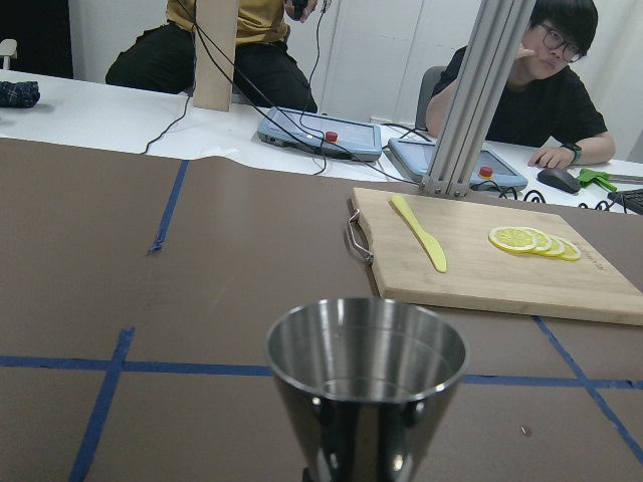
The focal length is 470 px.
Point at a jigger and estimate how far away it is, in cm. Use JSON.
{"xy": [369, 369], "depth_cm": 14.5}
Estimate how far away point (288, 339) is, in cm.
13.4
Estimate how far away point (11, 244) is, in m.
0.446
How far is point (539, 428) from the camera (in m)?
0.369
